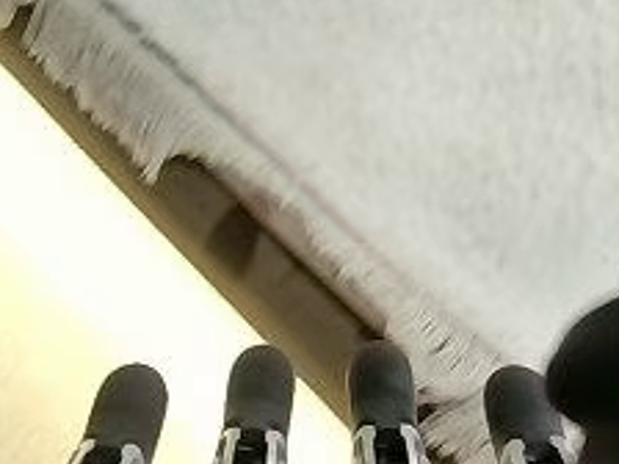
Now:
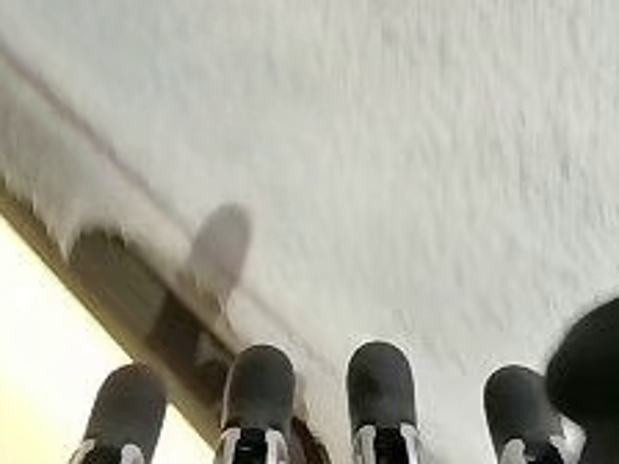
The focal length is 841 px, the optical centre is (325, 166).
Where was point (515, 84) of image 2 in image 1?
[588, 12]
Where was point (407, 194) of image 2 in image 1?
[483, 120]
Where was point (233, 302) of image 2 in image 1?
[313, 219]
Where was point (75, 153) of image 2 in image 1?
[162, 90]
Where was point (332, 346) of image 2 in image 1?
[410, 268]
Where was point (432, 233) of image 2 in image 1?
[508, 157]
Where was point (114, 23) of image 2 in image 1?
out of view
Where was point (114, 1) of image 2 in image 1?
out of view
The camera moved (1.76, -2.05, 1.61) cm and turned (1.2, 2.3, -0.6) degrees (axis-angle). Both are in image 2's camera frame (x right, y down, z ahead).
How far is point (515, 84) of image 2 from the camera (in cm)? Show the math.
Same point in image 1: (588, 12)
Lens distortion: small
With the camera's turn undone = (588, 12) rotated by (-1.2, -2.3, 0.6) degrees = (552, 34)
Shift in y = 34 - 84 = -50 px
Pixels from centre = 34 - 166 = -132 px
Depth = (focal length · move down - pixels from centre · move ahead) / shift = (841 · (-2.05) - (-132) · 1.61) / (-50) = (-1724.05 - (-212.52)) / (-50) = -1511.53 / (-50) = 30.2 cm
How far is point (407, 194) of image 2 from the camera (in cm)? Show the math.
Same point in image 1: (483, 120)
Lens distortion: small
With the camera's turn undone = (483, 120) rotated by (-1.2, -2.3, 0.6) degrees = (449, 139)
Shift in y = 139 - 194 = -55 px
Pixels from centre = 139 - 166 = -27 px
Depth = (focal length · move down - pixels from centre · move ahead) / shift = (841 · (-2.05) - (-27) · 1.61) / (-55) = (-1724.05 - (-43.47)) / (-55) = -1680.58 / (-55) = 30.6 cm
